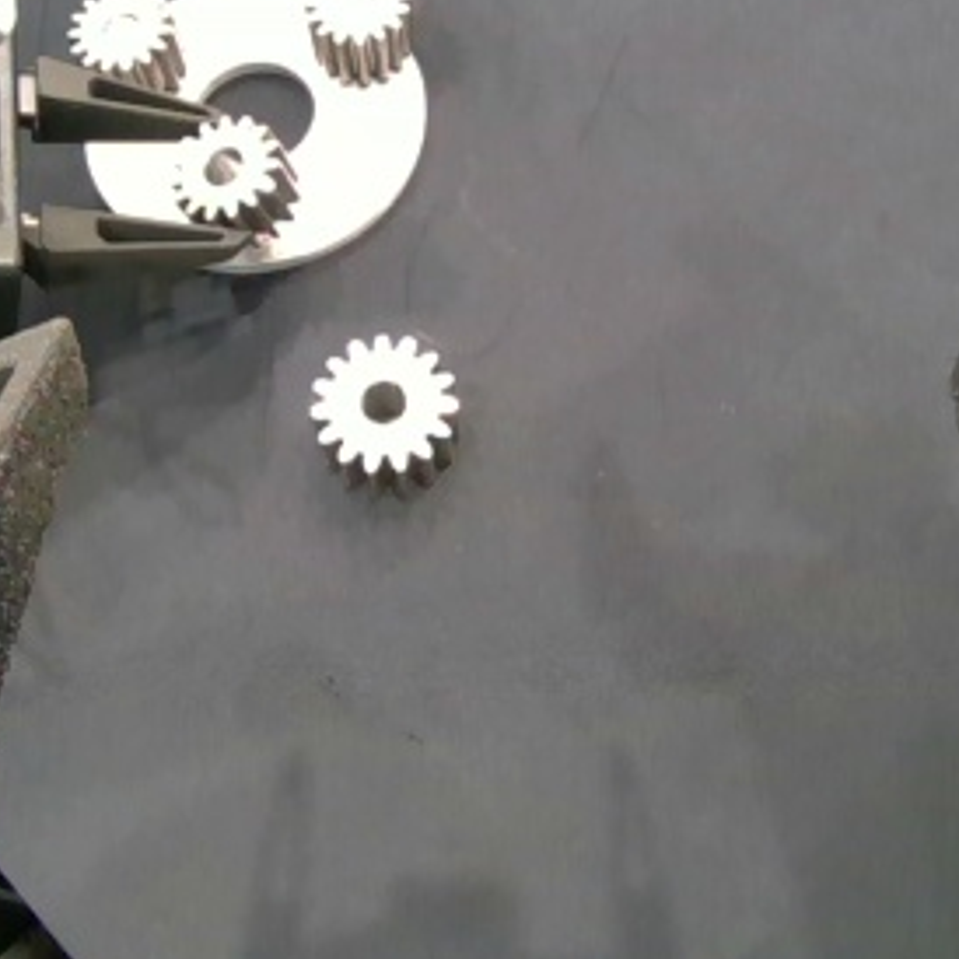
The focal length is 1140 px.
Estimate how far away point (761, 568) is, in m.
0.392
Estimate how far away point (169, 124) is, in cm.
40.9
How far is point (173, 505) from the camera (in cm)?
41.0
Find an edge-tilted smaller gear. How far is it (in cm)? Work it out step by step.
Position in the image: (124, 22)
Opposite edges: (75, 16), (175, 47)
Apparent size = √((175 − 75)² + (47 − 16)²) = 105 px
Physical size ≈ 4.1 cm
Distance from the camera = focal length × physical size / apparent size = 1140 × 4.1 / 105 = 44.5 cm
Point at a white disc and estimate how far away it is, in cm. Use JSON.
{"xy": [239, 19], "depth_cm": 46.8}
